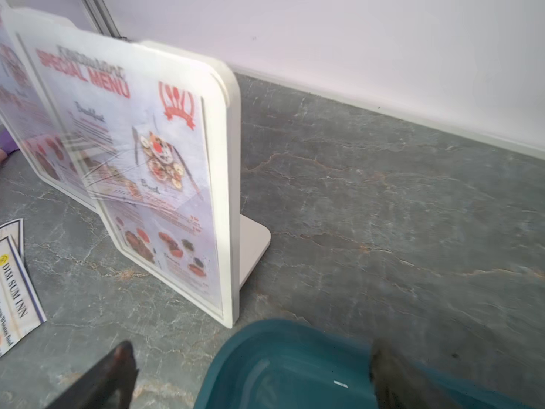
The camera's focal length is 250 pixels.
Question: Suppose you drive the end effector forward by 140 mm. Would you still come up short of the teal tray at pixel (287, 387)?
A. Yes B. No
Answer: B

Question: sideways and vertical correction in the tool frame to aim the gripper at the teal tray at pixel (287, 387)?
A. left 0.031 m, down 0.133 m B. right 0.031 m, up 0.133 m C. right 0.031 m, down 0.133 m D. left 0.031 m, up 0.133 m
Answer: C

